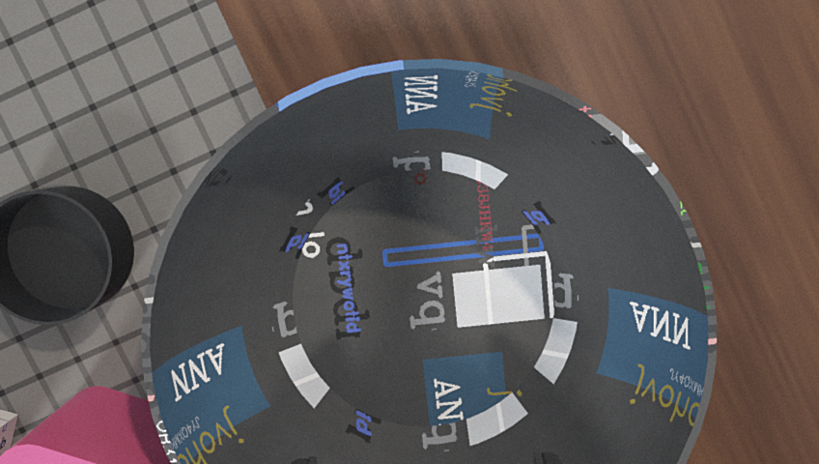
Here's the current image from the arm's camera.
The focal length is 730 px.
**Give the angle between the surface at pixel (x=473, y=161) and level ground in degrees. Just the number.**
51

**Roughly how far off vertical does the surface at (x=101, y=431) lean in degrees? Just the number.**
0

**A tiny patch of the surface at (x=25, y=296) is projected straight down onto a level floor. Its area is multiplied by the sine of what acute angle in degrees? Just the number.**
1

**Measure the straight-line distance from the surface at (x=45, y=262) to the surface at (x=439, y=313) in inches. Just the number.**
5.2

